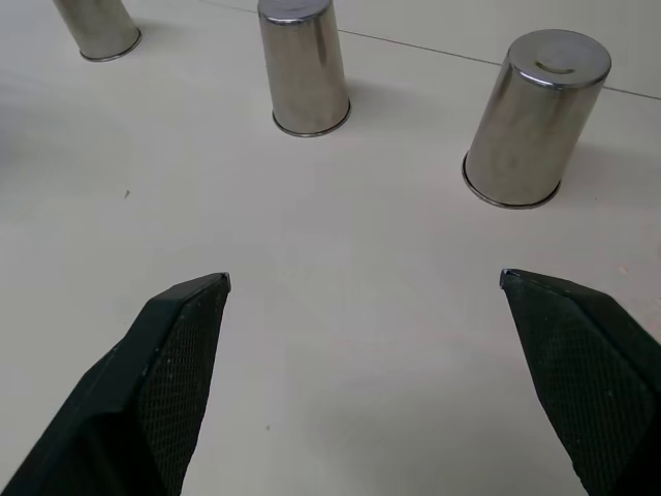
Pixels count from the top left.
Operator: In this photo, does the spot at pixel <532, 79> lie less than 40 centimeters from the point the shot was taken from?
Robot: Yes.
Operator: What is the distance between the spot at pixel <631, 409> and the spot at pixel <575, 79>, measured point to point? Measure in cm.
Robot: Around 18.5 centimeters.
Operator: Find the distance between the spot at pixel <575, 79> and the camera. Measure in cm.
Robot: Around 19.3 centimeters.
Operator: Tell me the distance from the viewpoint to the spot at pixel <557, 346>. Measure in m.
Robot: Around 0.078 meters.
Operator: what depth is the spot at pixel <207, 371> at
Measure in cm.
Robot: Around 8.5 centimeters.
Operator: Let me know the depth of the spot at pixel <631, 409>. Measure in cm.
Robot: Around 6.0 centimeters.
